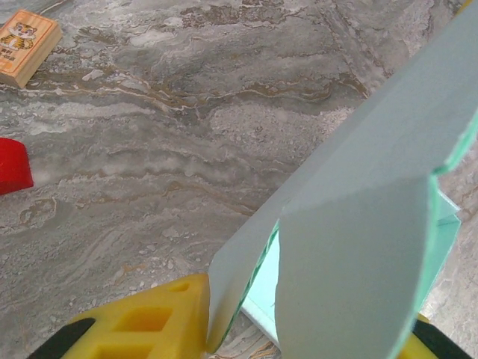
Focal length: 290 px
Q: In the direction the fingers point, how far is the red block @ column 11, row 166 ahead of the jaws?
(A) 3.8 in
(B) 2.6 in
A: (A) 3.8 in
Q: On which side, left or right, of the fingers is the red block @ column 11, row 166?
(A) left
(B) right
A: (A) left
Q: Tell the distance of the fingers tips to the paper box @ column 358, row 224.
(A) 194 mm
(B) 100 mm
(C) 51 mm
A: (C) 51 mm
